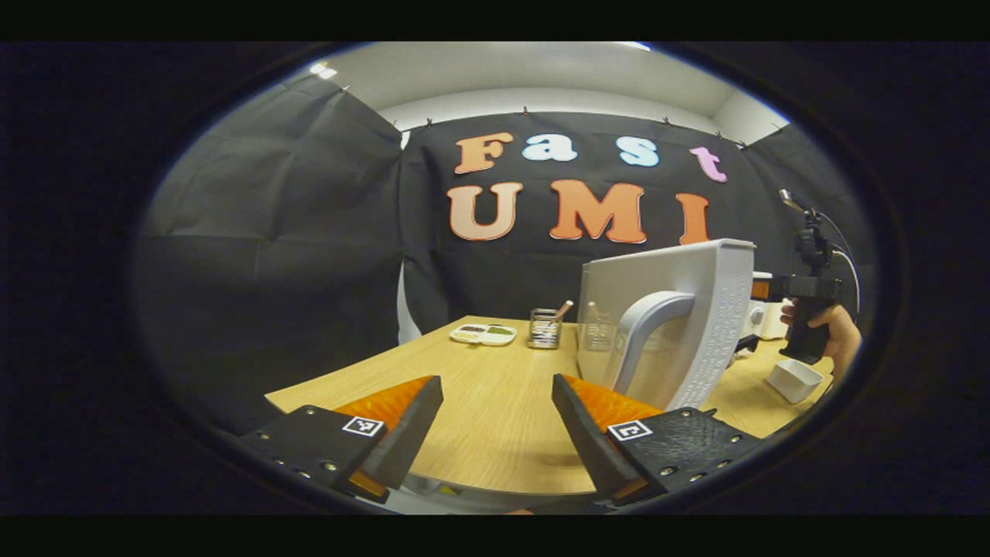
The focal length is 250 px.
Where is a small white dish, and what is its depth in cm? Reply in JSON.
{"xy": [483, 334], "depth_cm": 62.9}
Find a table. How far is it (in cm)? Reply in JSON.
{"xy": [495, 432], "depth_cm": 23.8}
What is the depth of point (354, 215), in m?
0.83
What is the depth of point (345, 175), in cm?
75.5
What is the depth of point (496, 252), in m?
0.99
